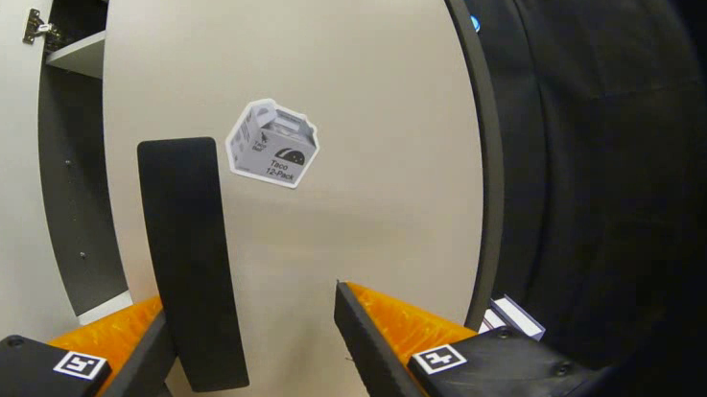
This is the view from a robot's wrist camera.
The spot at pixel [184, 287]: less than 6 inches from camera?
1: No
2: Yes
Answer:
2
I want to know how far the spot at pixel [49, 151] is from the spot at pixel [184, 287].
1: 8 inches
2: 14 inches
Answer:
2
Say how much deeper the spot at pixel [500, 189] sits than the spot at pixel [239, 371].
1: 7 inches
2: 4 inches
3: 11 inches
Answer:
2
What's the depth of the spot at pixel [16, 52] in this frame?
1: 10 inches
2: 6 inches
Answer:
2
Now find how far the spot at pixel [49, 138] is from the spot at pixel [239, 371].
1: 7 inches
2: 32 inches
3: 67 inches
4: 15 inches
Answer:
4
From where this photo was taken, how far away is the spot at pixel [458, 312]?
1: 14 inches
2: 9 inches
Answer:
2
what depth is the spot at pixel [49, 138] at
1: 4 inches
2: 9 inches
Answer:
2
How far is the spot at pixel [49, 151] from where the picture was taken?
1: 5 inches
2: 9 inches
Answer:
2
